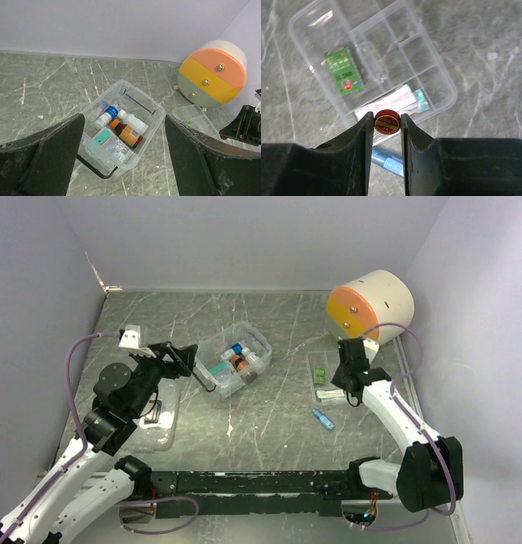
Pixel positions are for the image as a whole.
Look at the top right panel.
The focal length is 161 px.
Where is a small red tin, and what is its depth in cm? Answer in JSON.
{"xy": [387, 123], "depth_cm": 14.2}
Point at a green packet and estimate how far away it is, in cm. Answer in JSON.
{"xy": [344, 70], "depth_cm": 21.5}
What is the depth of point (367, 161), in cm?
10.1
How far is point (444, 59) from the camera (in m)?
0.223
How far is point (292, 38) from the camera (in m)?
0.238
